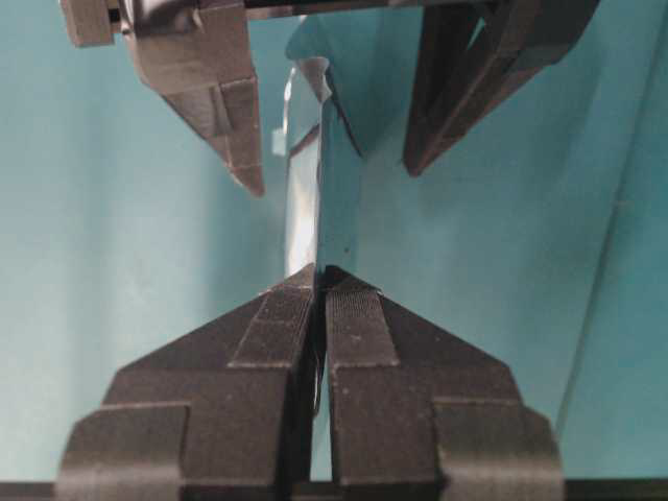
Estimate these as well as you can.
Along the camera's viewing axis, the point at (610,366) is thirty-five centimetres out.
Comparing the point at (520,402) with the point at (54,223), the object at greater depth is the point at (54,223).
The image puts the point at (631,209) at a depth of thirty-one centimetres.
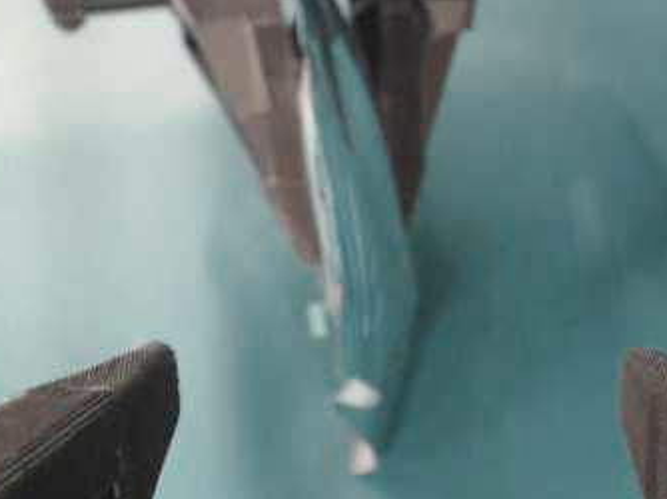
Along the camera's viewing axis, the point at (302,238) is thirty-eight centimetres out.
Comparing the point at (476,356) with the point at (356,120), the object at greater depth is the point at (476,356).
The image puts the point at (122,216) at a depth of forty-five centimetres.
